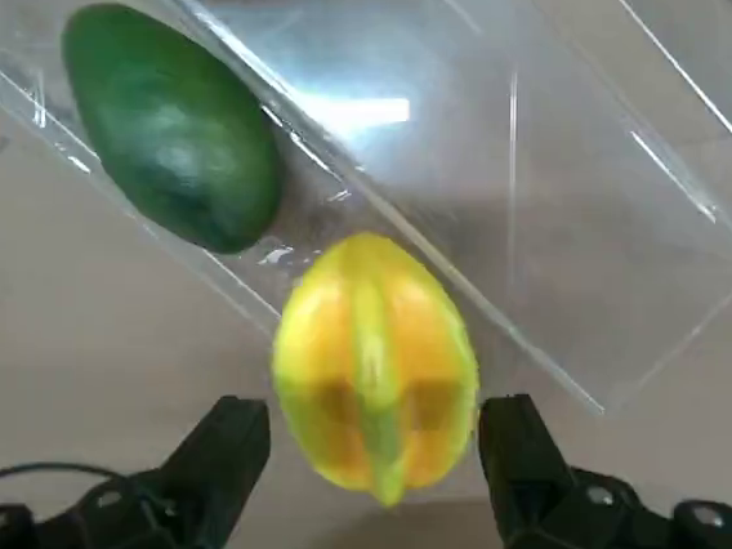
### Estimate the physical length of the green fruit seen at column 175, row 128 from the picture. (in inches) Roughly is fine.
It comes to about 4 in.

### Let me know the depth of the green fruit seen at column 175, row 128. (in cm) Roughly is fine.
Estimated at 16 cm.

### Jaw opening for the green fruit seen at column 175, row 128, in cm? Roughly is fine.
Something like 5 cm.

